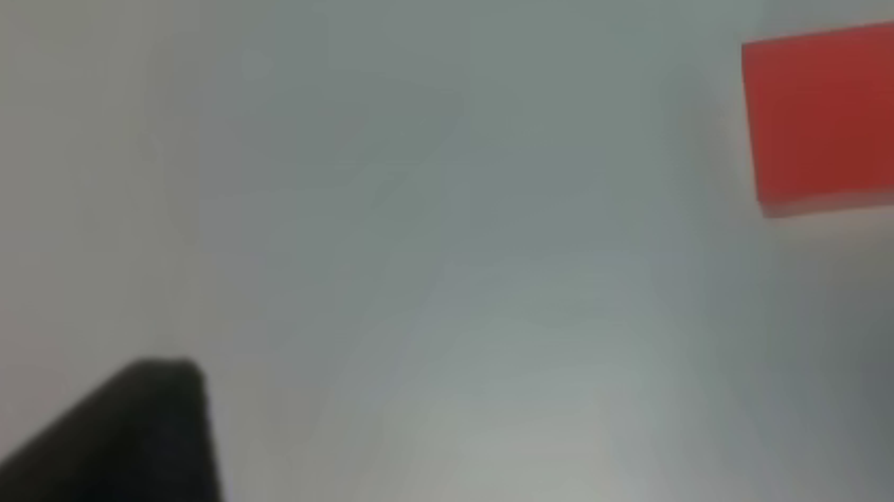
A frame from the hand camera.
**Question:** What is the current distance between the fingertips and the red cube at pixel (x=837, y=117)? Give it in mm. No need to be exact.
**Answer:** approx. 196 mm

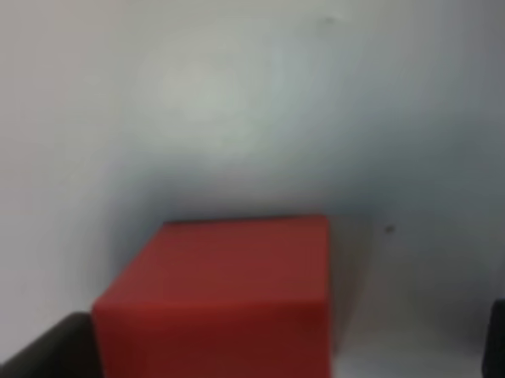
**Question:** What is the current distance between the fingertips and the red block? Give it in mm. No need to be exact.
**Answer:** approx. 44 mm

